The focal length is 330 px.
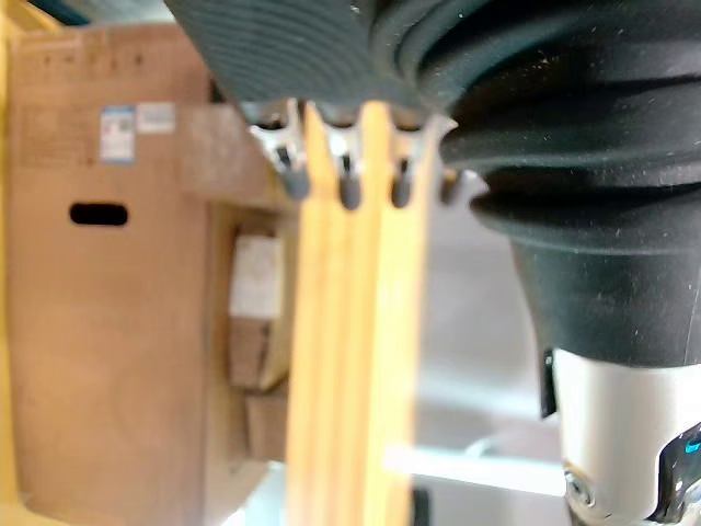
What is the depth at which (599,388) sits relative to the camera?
7.8cm

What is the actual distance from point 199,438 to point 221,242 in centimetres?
23.1

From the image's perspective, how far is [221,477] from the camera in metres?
0.421

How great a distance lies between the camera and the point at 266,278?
440mm

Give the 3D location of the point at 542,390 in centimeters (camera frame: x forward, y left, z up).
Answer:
(9.5, -5.2, -3.3)

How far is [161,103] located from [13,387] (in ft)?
1.363

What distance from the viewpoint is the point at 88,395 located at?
0.405 m

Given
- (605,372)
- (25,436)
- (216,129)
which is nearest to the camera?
(605,372)

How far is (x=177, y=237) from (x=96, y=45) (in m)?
0.233

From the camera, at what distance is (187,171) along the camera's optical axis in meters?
0.355

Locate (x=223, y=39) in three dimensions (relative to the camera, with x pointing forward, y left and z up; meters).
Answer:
(0.071, 0.030, 0.050)

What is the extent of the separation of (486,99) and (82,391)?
1.757 ft

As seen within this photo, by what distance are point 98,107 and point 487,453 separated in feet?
3.595

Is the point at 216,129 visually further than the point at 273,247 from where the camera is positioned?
No

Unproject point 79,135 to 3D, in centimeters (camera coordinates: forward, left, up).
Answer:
(37.7, 32.5, 16.0)

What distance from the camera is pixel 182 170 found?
35.6cm

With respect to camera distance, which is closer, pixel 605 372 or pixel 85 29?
pixel 605 372

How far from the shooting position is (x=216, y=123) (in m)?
0.346

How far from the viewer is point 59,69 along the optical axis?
14.73 inches

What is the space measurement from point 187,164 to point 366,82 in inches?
13.43

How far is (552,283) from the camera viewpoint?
2.95 inches

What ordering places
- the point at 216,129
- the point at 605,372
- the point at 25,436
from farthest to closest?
the point at 25,436
the point at 216,129
the point at 605,372

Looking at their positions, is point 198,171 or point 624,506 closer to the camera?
point 624,506
